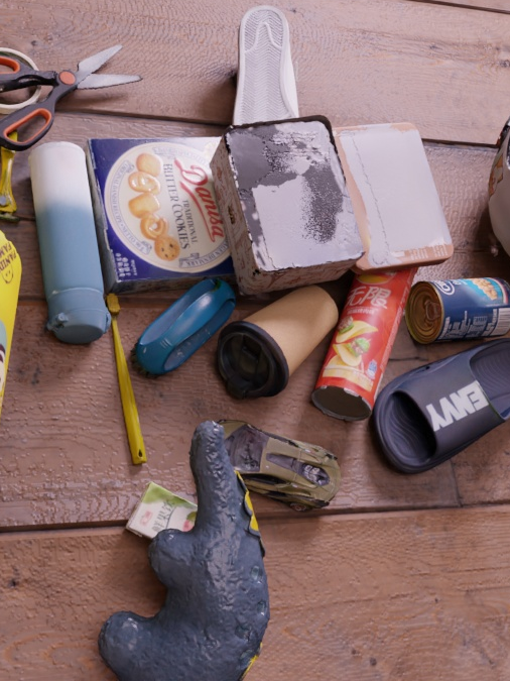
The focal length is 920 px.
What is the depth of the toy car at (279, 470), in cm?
98.4
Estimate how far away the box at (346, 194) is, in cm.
104.3
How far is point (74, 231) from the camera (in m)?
0.965
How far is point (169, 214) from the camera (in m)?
1.042
